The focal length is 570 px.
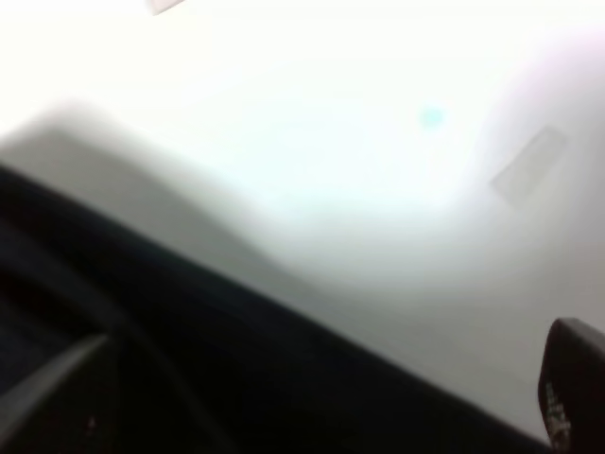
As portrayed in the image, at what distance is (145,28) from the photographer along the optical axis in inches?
8.15

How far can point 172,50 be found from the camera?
204 mm

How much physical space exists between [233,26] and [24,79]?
3.01 inches

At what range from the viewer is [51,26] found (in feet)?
0.692

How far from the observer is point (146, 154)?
19.5cm

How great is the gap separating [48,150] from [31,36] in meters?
0.046

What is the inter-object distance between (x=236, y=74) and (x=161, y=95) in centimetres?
2.7

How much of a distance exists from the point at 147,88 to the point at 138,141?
0.020 m

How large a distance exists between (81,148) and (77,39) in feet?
0.140

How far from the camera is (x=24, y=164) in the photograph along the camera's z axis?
19.7 centimetres

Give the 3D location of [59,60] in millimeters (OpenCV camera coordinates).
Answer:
(-86, -58, 207)

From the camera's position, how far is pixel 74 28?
0.688 ft

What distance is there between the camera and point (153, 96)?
200 millimetres

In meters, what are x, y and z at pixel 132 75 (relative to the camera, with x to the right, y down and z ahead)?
(-0.059, -0.052, 0.203)

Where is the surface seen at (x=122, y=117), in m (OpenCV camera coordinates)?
(-0.062, -0.037, 0.199)

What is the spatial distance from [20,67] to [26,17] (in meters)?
0.021

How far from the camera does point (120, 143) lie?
0.197m

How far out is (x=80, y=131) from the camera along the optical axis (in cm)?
19.9
